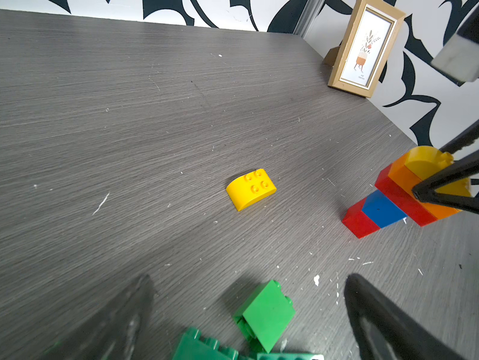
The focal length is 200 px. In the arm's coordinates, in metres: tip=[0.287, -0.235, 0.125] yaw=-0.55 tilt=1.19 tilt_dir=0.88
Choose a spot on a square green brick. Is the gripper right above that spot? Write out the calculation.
Square green brick: pixel (264, 315)
Spot straight below the gripper: (203, 316)
Gap right in the picture ≈ 0.044 m
Gap up in the picture ≈ -0.001 m
Picture right, in the arm's axes = (cos(yaw), sin(yaw)) = (cos(-0.55), sin(-0.55)) = (0.853, -0.523)
Picture up, in the arm's axes = (-sin(yaw), cos(yaw)) = (0.523, 0.853)
Move = gap right × picture right + gap up × picture up = 0.044 × (0.853, -0.523) + (-0.001) × (0.523, 0.853) = (0.037, -0.024) m
New position = tip + move = (0.287, -0.235) + (0.037, -0.024) = (0.324, -0.259) m
Length of the move = √(0.037² + (-0.024)²) = 0.044 m
Lined up (within 0.02 m)? 0.044 ≥ 0.02, so no
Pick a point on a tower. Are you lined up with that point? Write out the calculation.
Tower: pixel (401, 199)
Spot straight below the gripper: (203, 316)
Gap right in the picture ≈ 0.189 m
Gap up in the picture ≈ 0.099 m
Picture right, in the arm's axes = (cos(yaw), sin(yaw)) = (cos(-0.55), sin(-0.55)) = (0.853, -0.523)
Picture up, in the arm's axes = (-sin(yaw), cos(yaw)) = (0.523, 0.853)
Move = gap right × picture right + gap up × picture up = 0.189 × (0.853, -0.523) + 0.099 × (0.523, 0.853) = (0.213, -0.014) m
New position = tip + move = (0.287, -0.235) + (0.213, -0.014) = (0.500, -0.249) m
Length of the move = √(0.213² + (-0.014)²) = 0.213 m
Lined up (within 0.02 m)? 0.213 ≥ 0.02, so no
